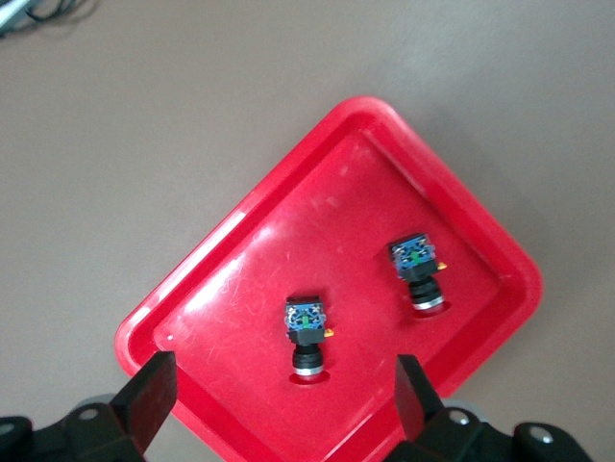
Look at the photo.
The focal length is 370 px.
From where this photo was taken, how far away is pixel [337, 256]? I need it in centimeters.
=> About 36.1 cm from the camera.
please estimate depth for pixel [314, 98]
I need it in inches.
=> Roughly 13.8 in from the viewpoint.
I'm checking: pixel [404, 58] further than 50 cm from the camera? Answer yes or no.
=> No
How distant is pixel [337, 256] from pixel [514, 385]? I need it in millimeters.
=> Roughly 230 mm in a straight line.
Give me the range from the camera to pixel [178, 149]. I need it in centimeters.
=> It's roughly 34.6 cm from the lens.
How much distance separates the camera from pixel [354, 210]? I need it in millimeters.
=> About 358 mm.
